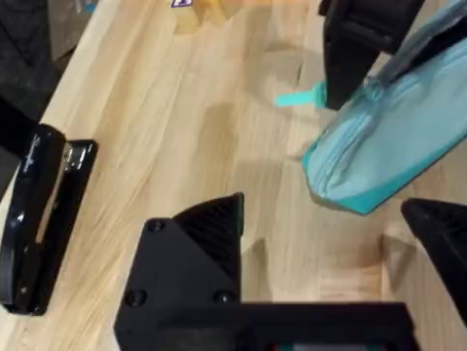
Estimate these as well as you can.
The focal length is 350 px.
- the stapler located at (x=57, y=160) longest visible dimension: 171 millimeters
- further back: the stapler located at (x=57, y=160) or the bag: the stapler
